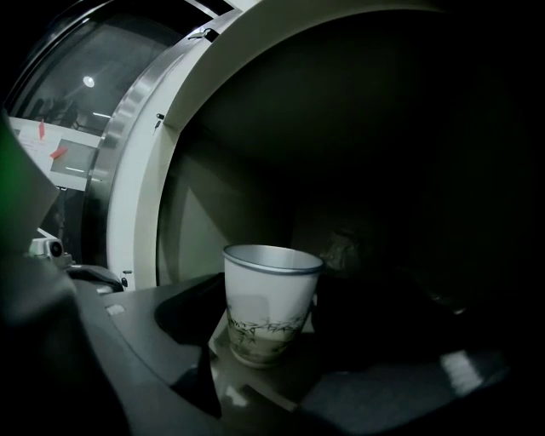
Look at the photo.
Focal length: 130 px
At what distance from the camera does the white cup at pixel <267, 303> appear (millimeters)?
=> The camera is 61 millimeters from the white cup at pixel <267, 303>.
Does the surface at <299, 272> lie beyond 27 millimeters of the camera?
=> yep
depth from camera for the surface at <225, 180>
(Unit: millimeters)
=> That's 214 millimeters.
